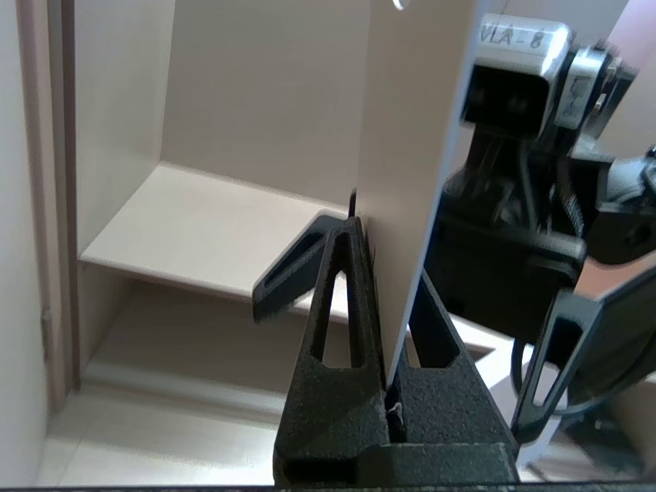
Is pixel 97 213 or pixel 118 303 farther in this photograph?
pixel 118 303

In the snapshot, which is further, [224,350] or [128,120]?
[224,350]

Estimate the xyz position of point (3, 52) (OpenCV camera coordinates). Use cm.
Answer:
(-38.8, -23.0, 52.5)

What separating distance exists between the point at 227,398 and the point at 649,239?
937 millimetres

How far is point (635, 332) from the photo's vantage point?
0.364m

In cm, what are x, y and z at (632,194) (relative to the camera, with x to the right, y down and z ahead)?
(20.1, -3.4, 29.6)

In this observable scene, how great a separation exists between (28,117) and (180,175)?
0.509 meters

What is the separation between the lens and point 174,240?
0.929m

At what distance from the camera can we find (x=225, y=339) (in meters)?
1.158

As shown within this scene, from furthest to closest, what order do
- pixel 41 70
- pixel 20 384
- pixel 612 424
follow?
pixel 612 424, pixel 20 384, pixel 41 70

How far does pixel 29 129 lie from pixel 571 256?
687mm

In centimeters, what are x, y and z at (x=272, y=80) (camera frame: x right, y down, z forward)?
(-13.3, -38.2, 103.8)

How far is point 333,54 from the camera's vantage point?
3.323 feet

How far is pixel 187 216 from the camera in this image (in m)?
1.002

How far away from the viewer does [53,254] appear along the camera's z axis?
75.0cm

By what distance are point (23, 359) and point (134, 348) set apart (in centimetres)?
32.2

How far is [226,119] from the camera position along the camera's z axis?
3.546 feet

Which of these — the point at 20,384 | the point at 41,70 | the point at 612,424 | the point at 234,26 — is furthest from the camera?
the point at 612,424

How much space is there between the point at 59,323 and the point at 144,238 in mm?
228

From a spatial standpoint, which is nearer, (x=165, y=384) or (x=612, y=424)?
(x=165, y=384)

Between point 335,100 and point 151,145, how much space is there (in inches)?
17.58

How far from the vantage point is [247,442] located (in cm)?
101.9

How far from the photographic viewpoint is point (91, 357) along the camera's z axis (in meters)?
1.011
